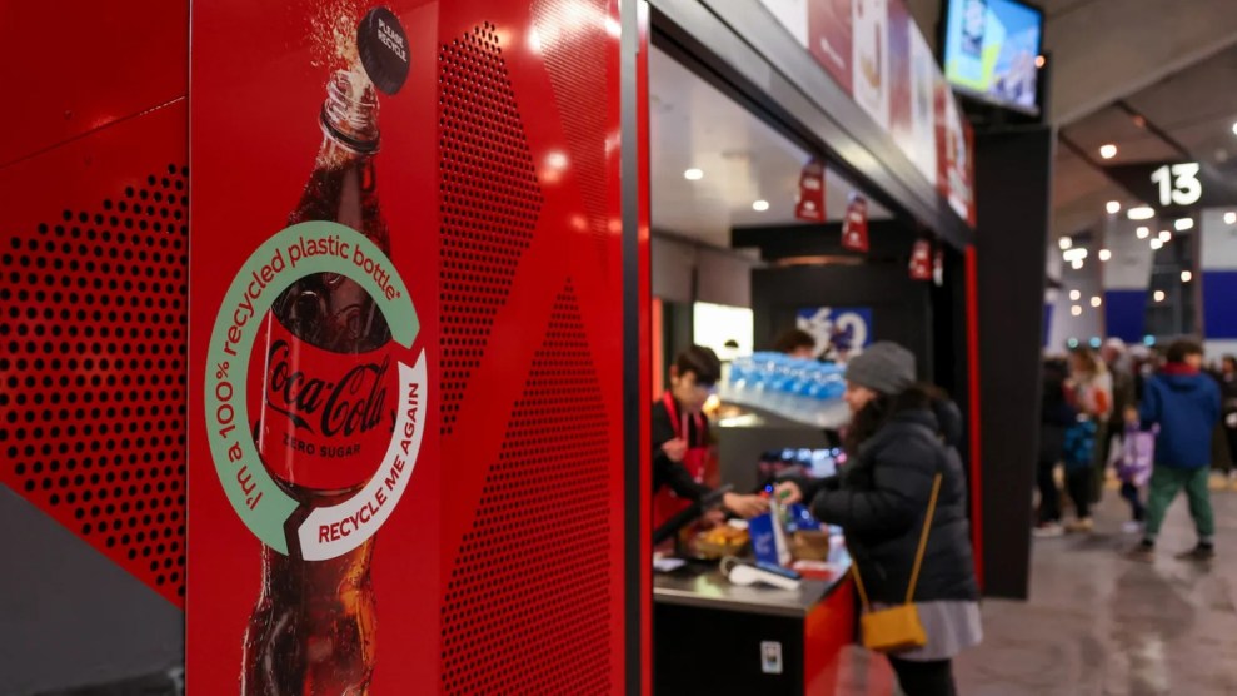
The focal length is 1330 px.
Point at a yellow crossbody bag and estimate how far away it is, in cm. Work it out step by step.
Position in the image: (903, 615)
Opposite edges: (881, 651), (939, 475)
Apparent span = sqrt((939 - 881)^2 + (651 - 475)^2) = 185 px
Physical span: about 69.6 cm
Depth = focal length * physical span / apparent span = 1330 * 69.6 / 185 = 500.4 cm
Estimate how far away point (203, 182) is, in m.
2.72
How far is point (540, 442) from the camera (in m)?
3.34
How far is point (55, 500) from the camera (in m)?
2.63
